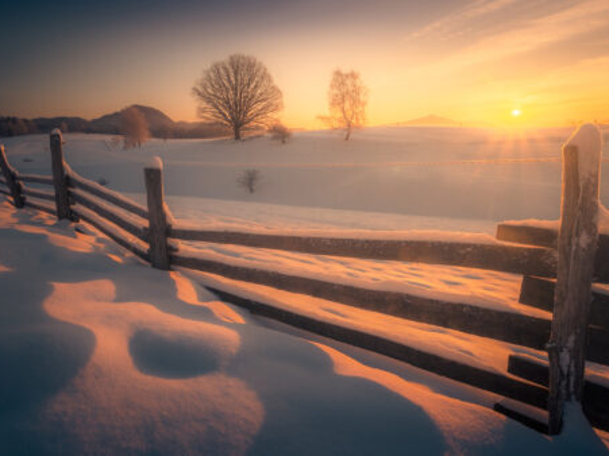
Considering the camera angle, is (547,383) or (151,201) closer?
(547,383)

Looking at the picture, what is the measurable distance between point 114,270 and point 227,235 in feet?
4.13

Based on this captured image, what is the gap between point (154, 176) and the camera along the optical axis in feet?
10.8

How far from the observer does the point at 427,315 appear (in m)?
2.19

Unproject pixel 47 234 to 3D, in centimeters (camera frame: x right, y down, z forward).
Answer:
(-339, 8, 391)

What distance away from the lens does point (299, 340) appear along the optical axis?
7.20 feet

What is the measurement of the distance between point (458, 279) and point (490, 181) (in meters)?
18.0

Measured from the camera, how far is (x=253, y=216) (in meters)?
10.3

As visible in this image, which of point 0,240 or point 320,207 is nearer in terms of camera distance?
point 0,240

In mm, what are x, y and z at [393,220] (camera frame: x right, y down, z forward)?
(3649, -313, 13385)

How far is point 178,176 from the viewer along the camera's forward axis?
995 inches

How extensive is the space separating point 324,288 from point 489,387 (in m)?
1.25

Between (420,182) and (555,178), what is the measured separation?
8.10 meters

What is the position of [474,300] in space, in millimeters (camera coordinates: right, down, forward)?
(1083, 464, 2103)

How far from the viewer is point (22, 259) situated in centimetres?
297

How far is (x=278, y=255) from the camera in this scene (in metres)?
5.22

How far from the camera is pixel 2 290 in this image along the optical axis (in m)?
2.26

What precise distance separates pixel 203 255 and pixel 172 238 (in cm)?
48

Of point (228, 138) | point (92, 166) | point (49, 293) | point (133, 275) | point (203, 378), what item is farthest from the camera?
point (228, 138)

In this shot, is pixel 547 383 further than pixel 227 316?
No

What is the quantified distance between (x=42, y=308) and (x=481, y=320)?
9.58 ft

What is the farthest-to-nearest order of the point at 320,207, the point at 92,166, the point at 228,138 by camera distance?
1. the point at 228,138
2. the point at 92,166
3. the point at 320,207

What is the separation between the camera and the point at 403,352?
2291 millimetres
